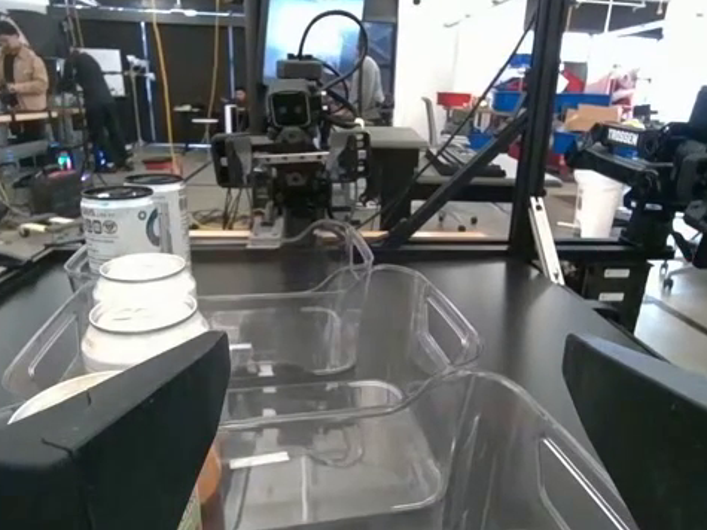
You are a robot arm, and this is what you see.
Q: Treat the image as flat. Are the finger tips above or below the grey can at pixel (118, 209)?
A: Below
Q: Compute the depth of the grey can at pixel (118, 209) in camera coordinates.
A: 0.375 m
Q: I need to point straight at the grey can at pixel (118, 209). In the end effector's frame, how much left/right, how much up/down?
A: Left: 0.202 m, then down: 0.029 m
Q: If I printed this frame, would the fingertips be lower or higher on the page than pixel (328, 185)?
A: Lower
